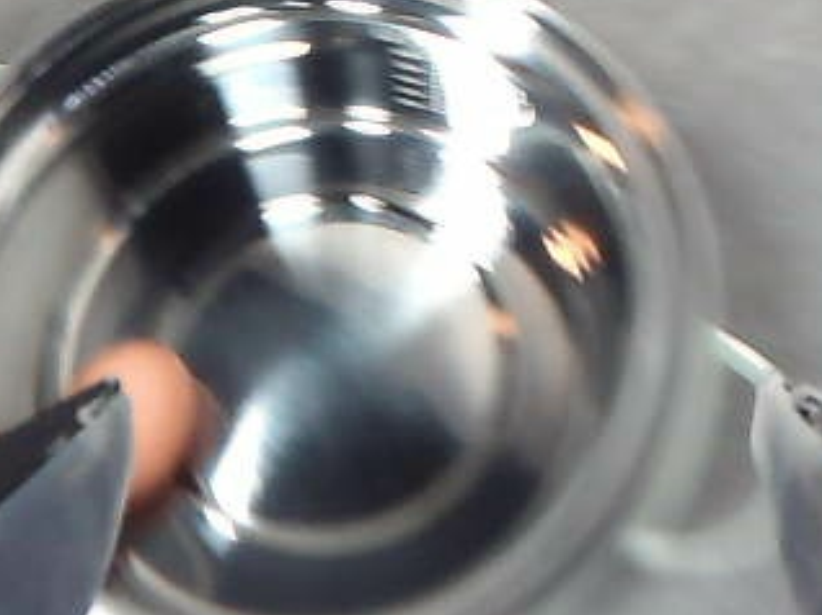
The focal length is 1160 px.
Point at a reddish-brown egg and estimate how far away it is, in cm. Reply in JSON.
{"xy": [156, 425], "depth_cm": 38.2}
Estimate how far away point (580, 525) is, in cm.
31.8
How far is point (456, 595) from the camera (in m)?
0.311
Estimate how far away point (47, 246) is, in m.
0.368
